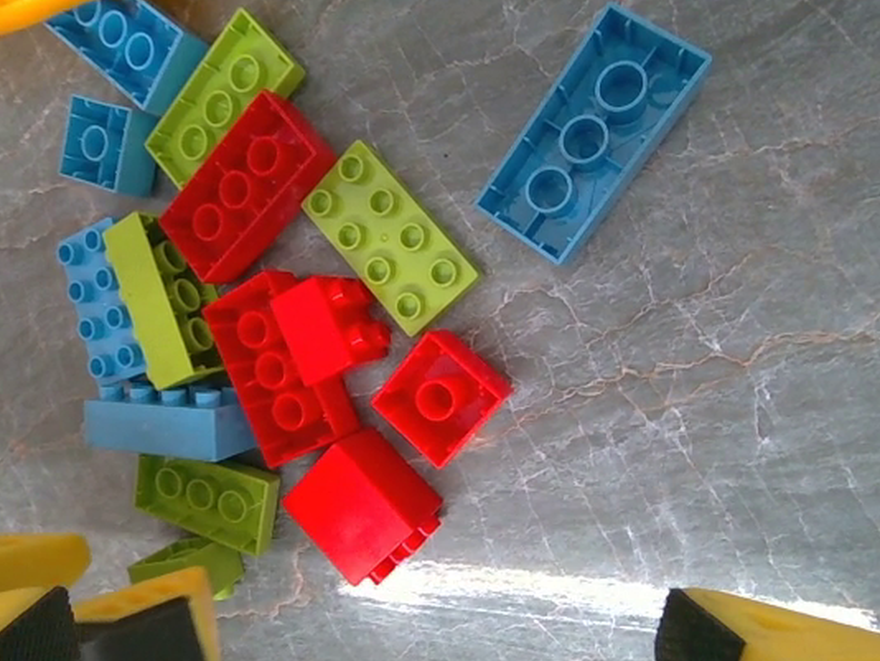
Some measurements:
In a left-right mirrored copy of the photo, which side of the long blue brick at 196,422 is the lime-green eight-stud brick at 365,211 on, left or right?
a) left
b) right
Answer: a
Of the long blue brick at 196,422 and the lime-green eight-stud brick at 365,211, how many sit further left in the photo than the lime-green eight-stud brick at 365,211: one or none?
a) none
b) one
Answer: b
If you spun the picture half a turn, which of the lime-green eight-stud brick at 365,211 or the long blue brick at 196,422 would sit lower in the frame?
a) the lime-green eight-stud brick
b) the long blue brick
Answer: a
